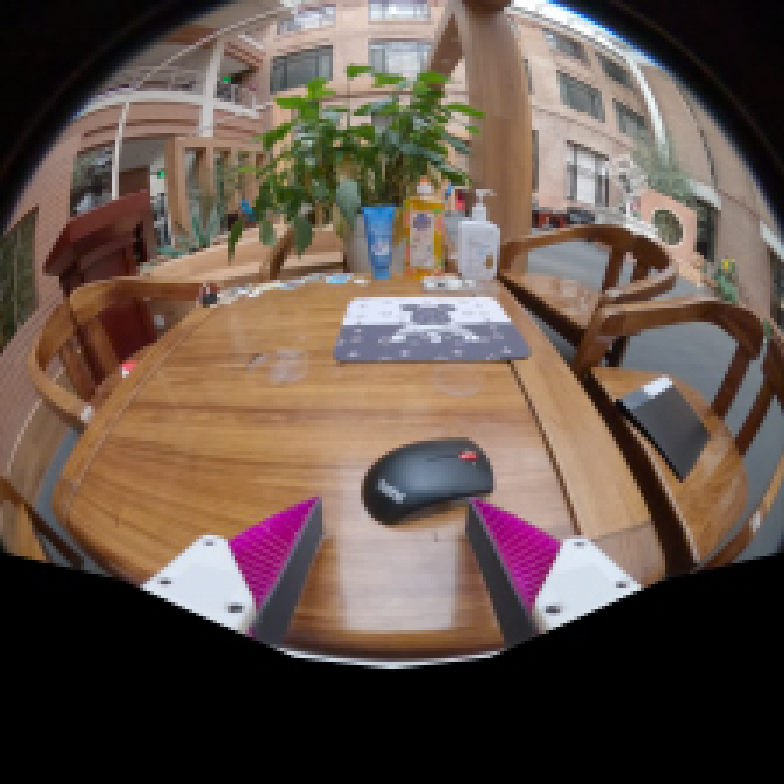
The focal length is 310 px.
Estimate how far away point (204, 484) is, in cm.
22.3
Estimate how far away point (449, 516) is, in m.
0.205
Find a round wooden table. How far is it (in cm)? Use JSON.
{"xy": [211, 439], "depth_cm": 26.7}
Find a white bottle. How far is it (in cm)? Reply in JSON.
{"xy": [474, 250], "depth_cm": 56.5}
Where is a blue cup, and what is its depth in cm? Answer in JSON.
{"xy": [379, 239], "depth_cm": 57.0}
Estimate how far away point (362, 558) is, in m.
0.181
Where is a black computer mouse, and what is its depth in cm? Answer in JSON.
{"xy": [428, 477], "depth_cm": 20.2}
